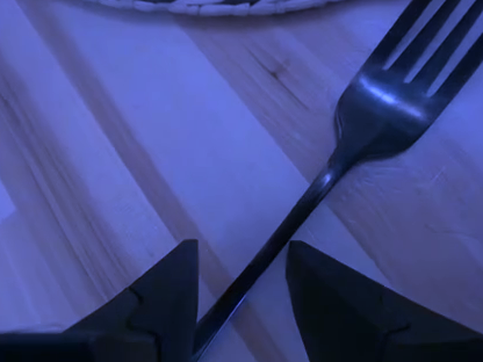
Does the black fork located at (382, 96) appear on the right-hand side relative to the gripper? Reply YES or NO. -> YES
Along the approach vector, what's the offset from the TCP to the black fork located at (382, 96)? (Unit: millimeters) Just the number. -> 8
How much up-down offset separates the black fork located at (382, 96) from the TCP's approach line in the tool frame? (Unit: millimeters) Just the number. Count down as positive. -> -44
